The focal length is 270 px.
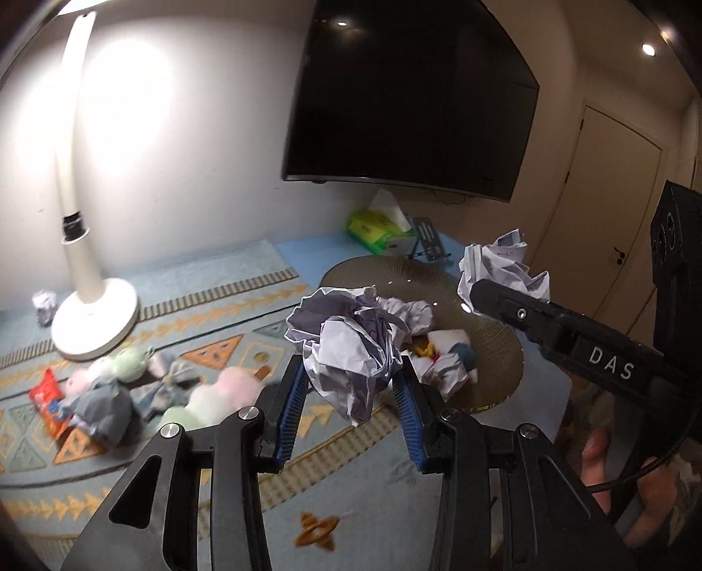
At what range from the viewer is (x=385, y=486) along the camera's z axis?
0.627 ft

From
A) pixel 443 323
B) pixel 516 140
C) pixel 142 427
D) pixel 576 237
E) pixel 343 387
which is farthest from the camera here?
pixel 576 237

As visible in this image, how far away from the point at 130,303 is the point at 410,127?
0.517 metres

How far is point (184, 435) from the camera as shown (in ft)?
0.206

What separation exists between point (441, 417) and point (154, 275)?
0.438 meters

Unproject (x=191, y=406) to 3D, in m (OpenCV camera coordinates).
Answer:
(-0.135, 0.097, 0.190)

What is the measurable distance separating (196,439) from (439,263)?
54.1cm

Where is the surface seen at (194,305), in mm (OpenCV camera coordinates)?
(-207, 17, 322)

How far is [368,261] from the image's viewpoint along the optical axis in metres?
0.371

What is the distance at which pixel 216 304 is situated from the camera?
0.335 metres

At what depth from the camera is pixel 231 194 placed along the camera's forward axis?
39.0cm

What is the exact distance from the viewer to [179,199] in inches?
13.24

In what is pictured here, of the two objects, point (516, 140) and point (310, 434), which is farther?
point (516, 140)

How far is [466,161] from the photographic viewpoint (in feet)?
1.831

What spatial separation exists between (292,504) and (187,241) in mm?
400

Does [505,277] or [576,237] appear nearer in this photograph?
[505,277]

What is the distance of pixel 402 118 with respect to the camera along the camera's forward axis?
0.381m

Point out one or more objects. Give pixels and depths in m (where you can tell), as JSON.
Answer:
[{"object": "crumpled paper ball", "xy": [346, 352], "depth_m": 0.095}, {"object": "rug", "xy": [210, 316], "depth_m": 0.314}, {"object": "white floor lamp", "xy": [94, 320]}, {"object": "dark screen", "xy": [413, 92], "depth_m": 0.354}, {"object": "red snack packet", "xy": [46, 399]}]
